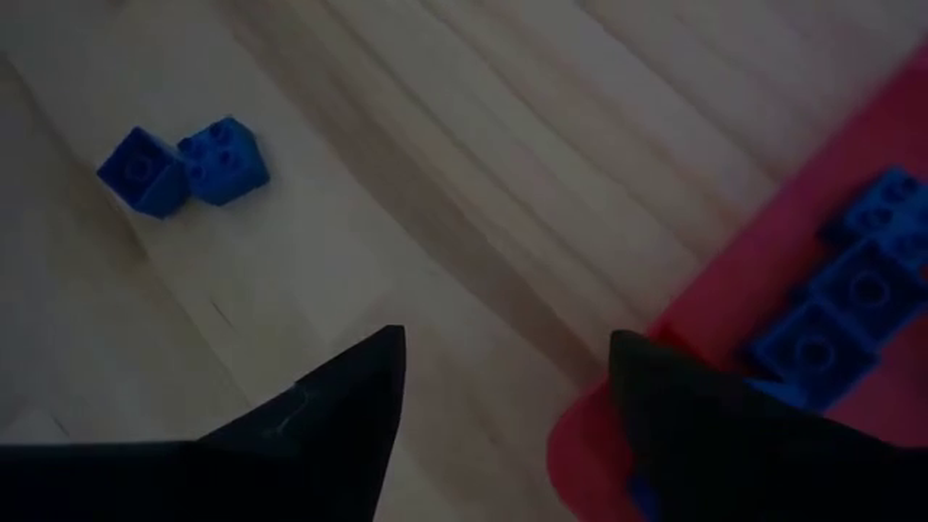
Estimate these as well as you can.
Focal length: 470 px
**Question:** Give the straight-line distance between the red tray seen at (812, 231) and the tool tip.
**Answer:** about 176 mm

